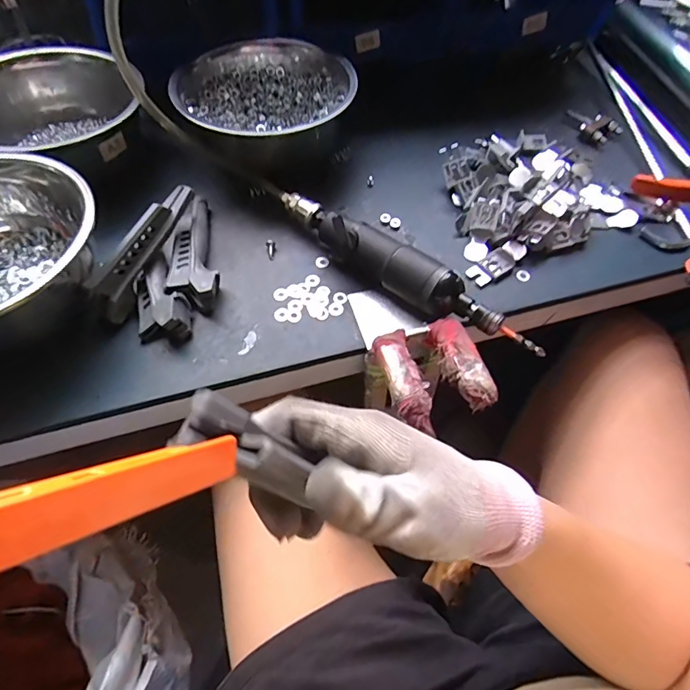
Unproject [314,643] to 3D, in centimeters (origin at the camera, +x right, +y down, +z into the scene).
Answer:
(-2.2, 21.8, 31.6)

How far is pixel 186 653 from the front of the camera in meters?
0.474

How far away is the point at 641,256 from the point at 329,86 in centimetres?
37.6

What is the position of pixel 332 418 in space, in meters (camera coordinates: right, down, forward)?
(-0.006, 0.032, 0.190)

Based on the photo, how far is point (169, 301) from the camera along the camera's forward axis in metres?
0.343

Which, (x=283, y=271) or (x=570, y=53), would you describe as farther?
(x=570, y=53)

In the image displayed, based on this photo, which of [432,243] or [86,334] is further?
[432,243]

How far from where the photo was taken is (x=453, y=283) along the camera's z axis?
0.343 metres

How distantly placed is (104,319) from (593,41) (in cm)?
69.5

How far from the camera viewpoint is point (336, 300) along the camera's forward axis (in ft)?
1.248

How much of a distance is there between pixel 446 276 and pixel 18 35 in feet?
2.180

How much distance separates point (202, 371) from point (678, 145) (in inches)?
22.65

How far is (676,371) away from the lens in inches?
17.38

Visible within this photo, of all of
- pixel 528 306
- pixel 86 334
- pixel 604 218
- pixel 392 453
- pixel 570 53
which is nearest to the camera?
pixel 392 453

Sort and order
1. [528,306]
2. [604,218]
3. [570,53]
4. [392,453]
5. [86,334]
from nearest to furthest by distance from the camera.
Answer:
[392,453] < [86,334] < [528,306] < [604,218] < [570,53]

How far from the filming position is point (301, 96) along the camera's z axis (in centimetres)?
50.0

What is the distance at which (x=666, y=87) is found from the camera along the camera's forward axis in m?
0.545

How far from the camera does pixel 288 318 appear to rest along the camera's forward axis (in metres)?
0.369

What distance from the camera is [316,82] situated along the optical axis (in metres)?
0.492

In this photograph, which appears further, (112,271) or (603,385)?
(603,385)

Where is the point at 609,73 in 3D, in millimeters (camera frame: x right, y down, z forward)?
(340, -349, 552)

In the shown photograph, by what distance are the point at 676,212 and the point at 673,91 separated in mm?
215

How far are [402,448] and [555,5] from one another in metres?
0.713
